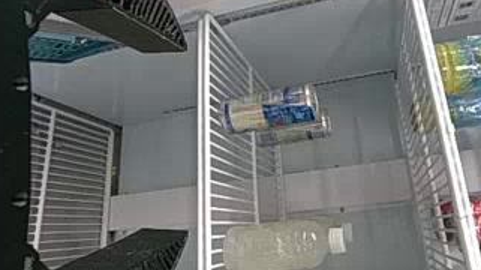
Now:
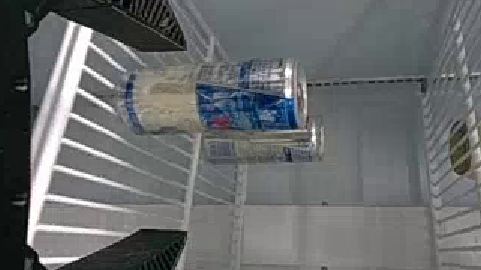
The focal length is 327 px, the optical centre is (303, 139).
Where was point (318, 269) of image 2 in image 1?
[338, 210]
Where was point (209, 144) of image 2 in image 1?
[259, 135]
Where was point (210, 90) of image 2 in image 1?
[269, 107]
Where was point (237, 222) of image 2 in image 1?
[279, 187]
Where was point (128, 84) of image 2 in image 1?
[225, 109]
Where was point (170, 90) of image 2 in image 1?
[248, 109]
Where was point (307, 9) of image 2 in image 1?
[309, 42]
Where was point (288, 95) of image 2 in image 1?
[309, 104]
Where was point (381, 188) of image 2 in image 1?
[374, 150]
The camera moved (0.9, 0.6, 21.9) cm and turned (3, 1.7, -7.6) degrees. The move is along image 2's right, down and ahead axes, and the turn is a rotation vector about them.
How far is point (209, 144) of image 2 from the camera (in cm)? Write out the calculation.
In image 1: (259, 135)
Lens distortion: small
Corrected for the turn = (259, 135) rotated by (-3, -1.7, 7.6) degrees = (249, 146)
Disparity in x = 249 − 209 = 40 px
Pixels from centre = 249 − 303 = -54 px
Depth = (focal length × move right − pixels from centre × move ahead) / disparity = (327 × 0.9 − (-54) × 21.9) / 40 = (294.3 − (-1182.6)) / 40 = 1476.9 / 40 = 36.9 cm
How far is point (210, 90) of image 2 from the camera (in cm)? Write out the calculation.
In image 1: (269, 107)
Lens distortion: small
Corrected for the turn = (269, 107) rotated by (-3, -1.7, 7.6) degrees = (263, 119)
Disparity in x = 263 − 210 = 53 px
Pixels from centre = 263 − 303 = -40 px
Depth = (focal length × move right − pixels from centre × move ahead) / disparity = (327 × 0.9 − (-40) × 21.9) / 53 = (294.3 − (-876)) / 53 = 1170.3 / 53 = 22.1 cm
